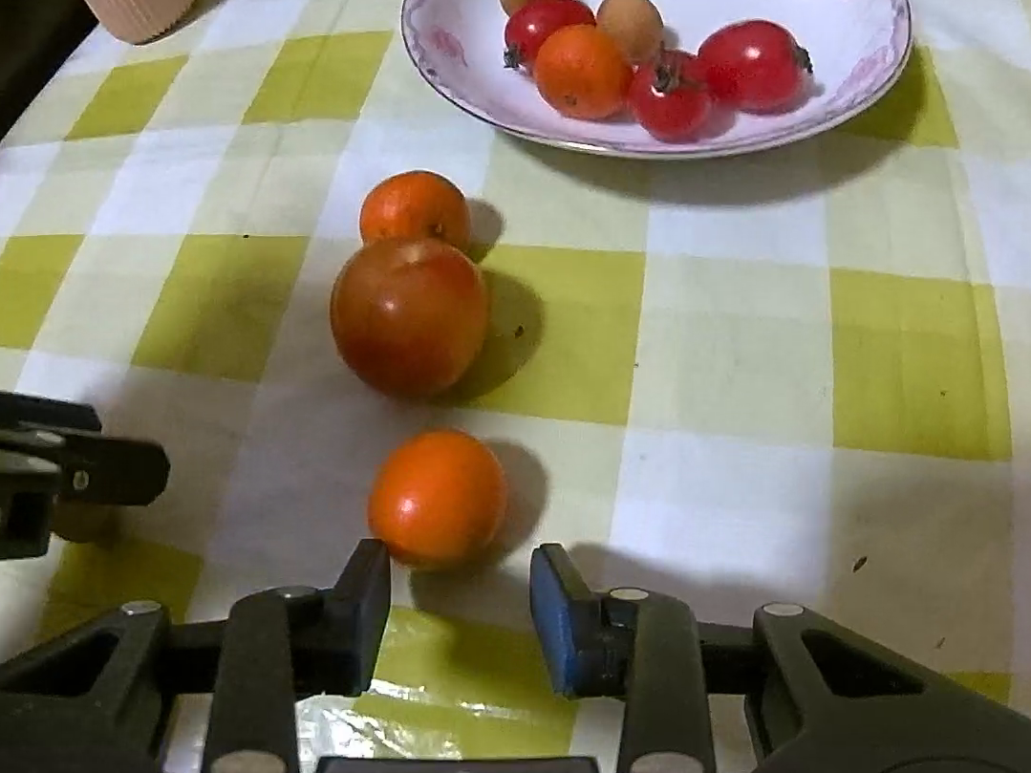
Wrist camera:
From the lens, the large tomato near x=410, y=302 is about 7 inches away.
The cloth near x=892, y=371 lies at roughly 7 inches from the camera.
